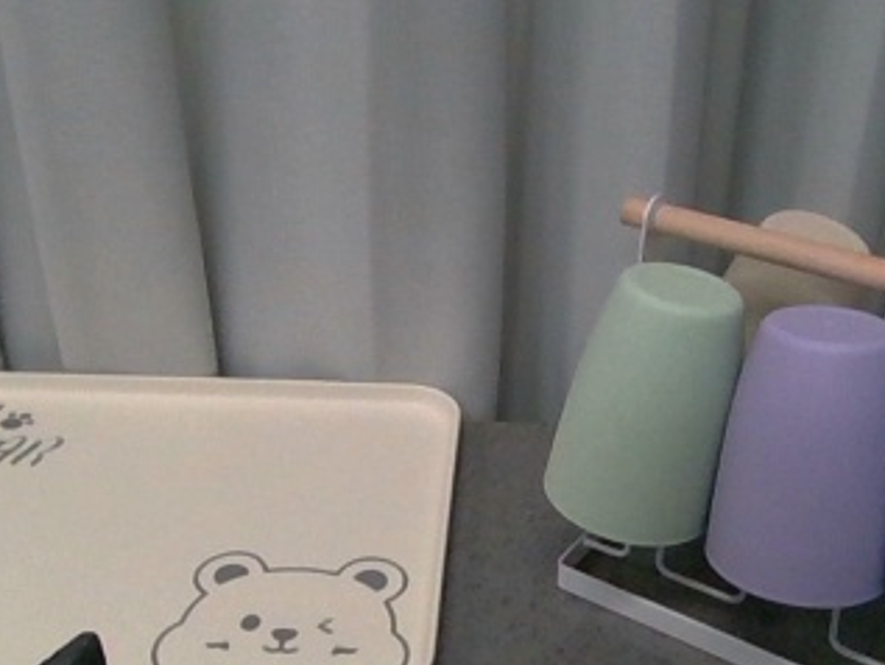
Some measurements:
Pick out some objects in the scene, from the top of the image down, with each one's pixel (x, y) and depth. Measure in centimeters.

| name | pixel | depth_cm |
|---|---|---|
| beige cup | [763, 289] | 50.4 |
| green cup | [643, 414] | 45.9 |

